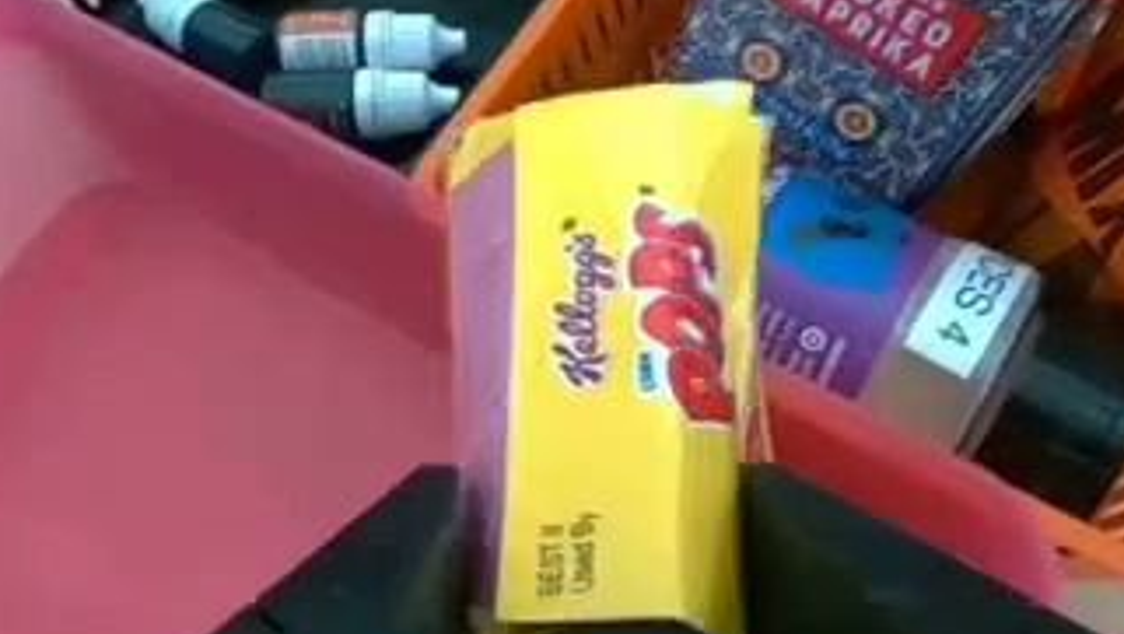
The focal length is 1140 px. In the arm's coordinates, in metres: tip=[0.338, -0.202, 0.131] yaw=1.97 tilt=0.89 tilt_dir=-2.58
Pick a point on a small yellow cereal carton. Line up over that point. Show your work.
Small yellow cereal carton: at (611, 362)
Spot straight below the gripper: (593, 506)
Error right in the image ≈ 0.003 m
Error up in the image ≈ 0.007 m
Image right, in the arm's axes = (cos(yaw), sin(yaw)) = (cos(1.97), sin(1.97)) = (-0.389, 0.921)
Image up, in the arm's axes = (-sin(yaw), cos(yaw)) = (-0.921, -0.389)
Move = error right * image right + error up * image up = 0.003 * (-0.389, 0.921) + 0.007 * (-0.921, -0.389) = (-0.008, 0.000) m
Target = tip + move = (0.338, -0.202) + (-0.008, 0.000) = (0.330, -0.202) m
Distance to move = sqrt((-0.008)^2 + 0.000^2) = 0.008 m
Lined up before moving (within 0.02 m)? 0.008 < 0.02, so yes
